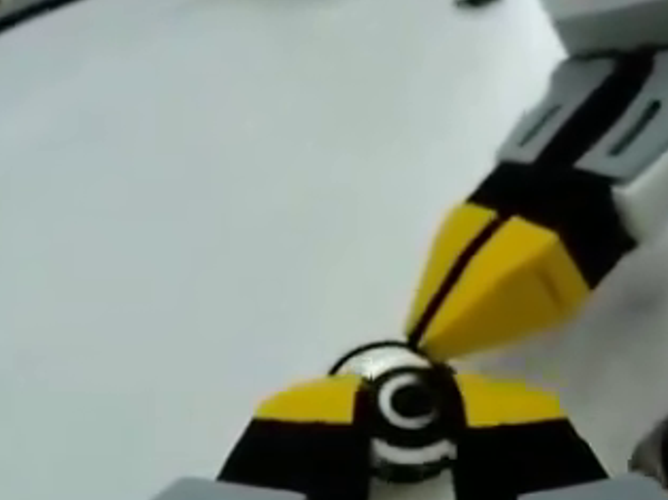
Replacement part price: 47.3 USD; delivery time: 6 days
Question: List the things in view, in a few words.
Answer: Robot grippers, a small round object, pale surface

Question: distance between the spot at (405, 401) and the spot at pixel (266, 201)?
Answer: 14.6 cm

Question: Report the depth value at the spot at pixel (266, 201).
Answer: 24.5 cm

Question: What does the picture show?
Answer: Black, yellow and grey gripper parts meet around a small black-and-white round object above a pale surface.

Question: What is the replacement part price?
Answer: 47.3 USD

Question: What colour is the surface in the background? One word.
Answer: White

